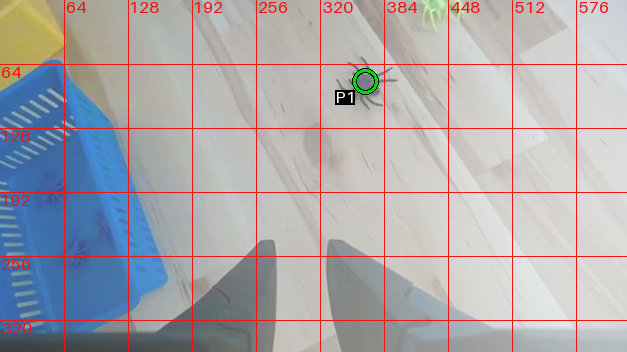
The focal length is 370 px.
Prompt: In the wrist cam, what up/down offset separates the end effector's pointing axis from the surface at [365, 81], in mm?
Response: Up: 40 mm

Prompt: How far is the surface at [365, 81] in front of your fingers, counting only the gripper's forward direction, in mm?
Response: About 140 mm

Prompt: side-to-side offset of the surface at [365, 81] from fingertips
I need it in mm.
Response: Right: 47 mm

